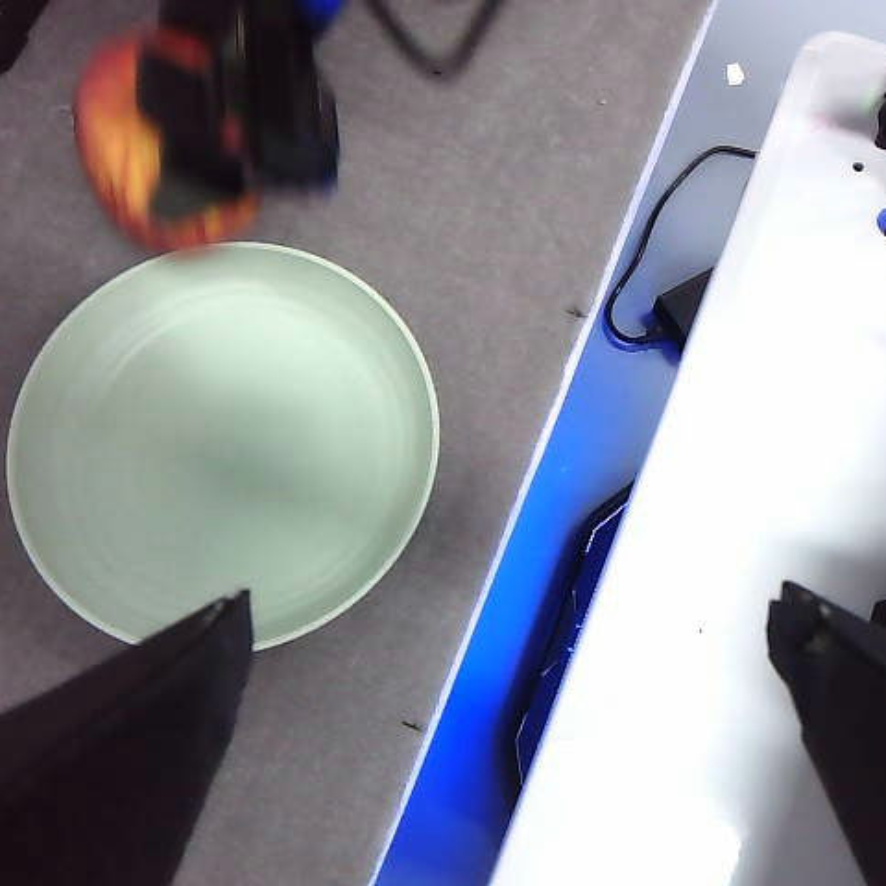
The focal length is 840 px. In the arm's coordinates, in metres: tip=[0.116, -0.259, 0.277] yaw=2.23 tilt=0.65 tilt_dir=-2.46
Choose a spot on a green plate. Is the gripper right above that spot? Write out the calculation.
Green plate: at (224, 432)
Where the gripper would land: (527, 670)
Offset right in the picture ~ -0.150 m
Offset up in the picture ~ 0.115 m
Picture right, in the arm's axes = (cos(yaw), sin(yaw)) = (cos(2.23), sin(2.23)) = (-0.612, 0.790)
Picture up, in the arm's axes = (-sin(yaw), cos(yaw)) = (-0.790, -0.612)
Move = offset right * picture right + offset up * picture up = -0.150 * (-0.612, 0.790) + 0.115 * (-0.790, -0.612) = (0.001, -0.189) m
New position = tip + move = (0.116, -0.259) + (0.001, -0.189) = (0.117, -0.448) m
Length of the move = sqrt(0.001**2 + (-0.189)**2) = 0.189 m
Lined up (within 0.02 m)? 0.189 >= 0.02, so no
